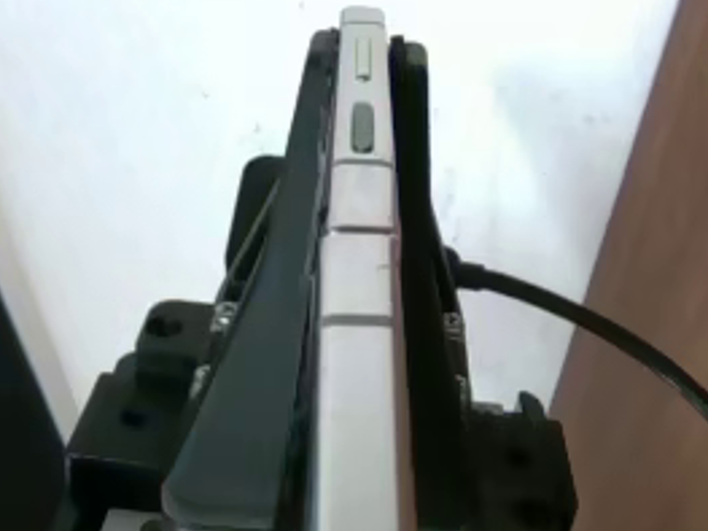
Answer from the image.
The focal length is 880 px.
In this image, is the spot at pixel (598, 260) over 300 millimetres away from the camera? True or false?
True
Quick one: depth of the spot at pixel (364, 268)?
About 10.2 centimetres
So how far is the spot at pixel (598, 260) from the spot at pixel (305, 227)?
About 49.2 centimetres
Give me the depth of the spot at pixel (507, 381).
About 68.1 centimetres
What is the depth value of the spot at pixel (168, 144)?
About 45.2 centimetres
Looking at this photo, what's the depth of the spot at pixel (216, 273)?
About 52.3 centimetres
